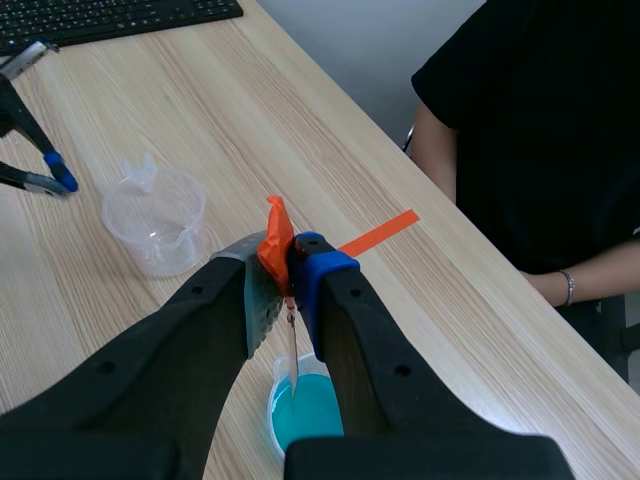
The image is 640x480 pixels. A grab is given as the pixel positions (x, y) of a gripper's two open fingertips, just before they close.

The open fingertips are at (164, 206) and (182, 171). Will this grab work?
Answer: Yes

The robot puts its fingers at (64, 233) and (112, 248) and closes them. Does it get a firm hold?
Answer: No

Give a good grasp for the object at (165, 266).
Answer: [[99, 202], [142, 219]]

